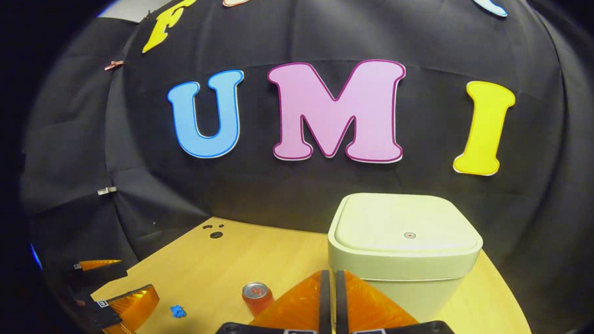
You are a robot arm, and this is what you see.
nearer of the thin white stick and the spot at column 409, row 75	not in view
